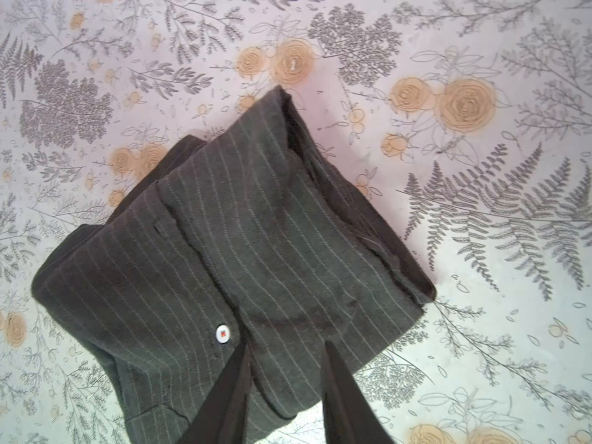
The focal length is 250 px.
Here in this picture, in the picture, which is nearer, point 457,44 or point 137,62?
point 457,44

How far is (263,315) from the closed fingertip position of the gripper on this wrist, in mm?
93

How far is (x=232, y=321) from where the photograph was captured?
0.187 metres

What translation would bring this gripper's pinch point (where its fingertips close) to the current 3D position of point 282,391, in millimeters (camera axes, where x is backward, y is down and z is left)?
(-99, 74, 5)

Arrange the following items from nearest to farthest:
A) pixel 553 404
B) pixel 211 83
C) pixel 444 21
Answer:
1. pixel 553 404
2. pixel 444 21
3. pixel 211 83

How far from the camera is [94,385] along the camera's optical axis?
0.857 feet

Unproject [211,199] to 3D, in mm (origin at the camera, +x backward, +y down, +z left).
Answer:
(-176, -15, 61)

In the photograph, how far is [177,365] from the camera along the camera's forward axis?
0.201 meters

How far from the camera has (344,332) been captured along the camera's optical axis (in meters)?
0.190

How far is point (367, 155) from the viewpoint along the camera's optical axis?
0.687 ft

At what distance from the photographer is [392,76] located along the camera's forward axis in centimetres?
20.8

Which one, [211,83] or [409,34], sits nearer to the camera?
[409,34]

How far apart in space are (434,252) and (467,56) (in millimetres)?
144

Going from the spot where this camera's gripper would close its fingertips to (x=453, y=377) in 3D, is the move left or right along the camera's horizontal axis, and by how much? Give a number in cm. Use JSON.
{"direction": "right", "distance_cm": 12.0}

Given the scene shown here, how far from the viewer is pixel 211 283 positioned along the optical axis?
186 millimetres

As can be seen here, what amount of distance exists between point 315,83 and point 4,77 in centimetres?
43.1

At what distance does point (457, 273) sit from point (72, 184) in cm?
40.2

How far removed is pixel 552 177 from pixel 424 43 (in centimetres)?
13.2

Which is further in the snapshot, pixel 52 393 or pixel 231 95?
pixel 52 393

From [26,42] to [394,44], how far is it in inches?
18.11

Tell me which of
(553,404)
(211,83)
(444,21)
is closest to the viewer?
(553,404)

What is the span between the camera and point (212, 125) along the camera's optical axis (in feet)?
0.796

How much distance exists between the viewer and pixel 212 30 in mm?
247

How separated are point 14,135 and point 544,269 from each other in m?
0.572

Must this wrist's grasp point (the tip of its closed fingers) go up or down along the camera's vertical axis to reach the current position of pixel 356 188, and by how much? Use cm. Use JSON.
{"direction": "up", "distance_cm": 7.4}

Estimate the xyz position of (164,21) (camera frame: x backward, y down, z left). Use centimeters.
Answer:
(-26.1, -20.6, 14.5)

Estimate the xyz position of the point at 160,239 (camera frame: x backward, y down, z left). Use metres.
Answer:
(-0.183, 0.012, 0.103)
